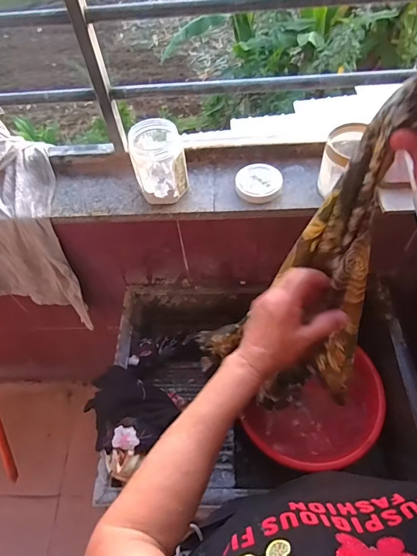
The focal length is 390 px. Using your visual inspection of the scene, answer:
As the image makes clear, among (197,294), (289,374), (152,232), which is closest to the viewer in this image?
(289,374)

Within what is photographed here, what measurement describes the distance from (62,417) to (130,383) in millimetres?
888

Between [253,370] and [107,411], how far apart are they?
414 millimetres

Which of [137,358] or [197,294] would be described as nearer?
[137,358]

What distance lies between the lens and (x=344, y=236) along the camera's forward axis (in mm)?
352

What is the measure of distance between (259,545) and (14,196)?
71.5 centimetres

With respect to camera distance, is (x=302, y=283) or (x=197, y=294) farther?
(x=197, y=294)

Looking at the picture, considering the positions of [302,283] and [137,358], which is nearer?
[302,283]

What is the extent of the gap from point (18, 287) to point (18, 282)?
3.7 centimetres

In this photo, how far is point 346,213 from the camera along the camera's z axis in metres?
0.334

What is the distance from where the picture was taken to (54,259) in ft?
2.577

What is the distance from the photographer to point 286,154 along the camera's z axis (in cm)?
75.8

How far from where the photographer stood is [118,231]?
2.486 feet

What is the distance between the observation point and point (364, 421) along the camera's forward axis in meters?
0.792

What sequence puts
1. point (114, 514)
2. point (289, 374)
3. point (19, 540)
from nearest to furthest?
point (114, 514), point (289, 374), point (19, 540)

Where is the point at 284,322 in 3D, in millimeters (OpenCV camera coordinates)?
(78, 45, 398)

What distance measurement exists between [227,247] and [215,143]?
21.0 cm

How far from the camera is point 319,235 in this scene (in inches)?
15.54

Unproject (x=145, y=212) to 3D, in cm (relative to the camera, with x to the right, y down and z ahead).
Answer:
(-11.7, -12.0, 71.9)

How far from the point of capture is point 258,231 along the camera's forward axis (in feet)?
2.569

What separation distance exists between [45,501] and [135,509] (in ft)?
3.847

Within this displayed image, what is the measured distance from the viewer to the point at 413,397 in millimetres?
722

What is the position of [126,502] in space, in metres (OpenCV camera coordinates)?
(-0.074, 0.202, 0.351)
